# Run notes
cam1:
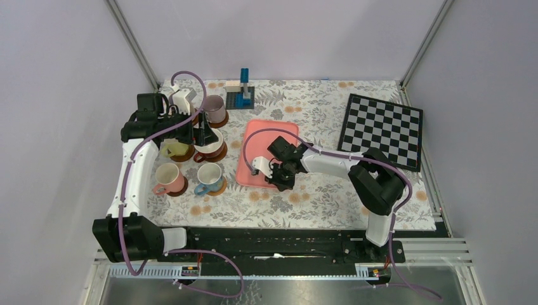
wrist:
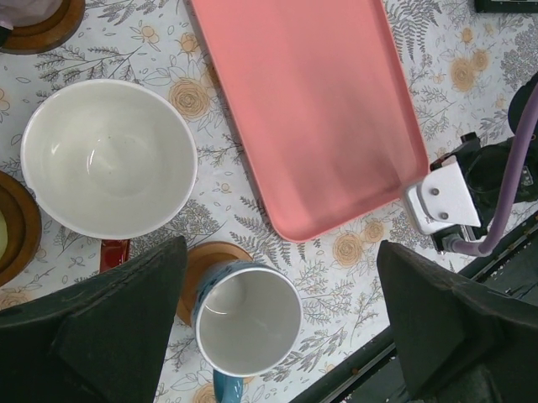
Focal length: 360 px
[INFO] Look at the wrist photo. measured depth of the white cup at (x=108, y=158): 32.1 cm
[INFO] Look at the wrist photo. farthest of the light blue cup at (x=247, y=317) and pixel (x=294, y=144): pixel (x=294, y=144)
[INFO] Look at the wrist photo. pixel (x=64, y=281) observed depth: 32.5 cm
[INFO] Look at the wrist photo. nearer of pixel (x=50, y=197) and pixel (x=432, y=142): pixel (x=50, y=197)
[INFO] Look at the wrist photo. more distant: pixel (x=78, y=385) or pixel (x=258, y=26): pixel (x=258, y=26)
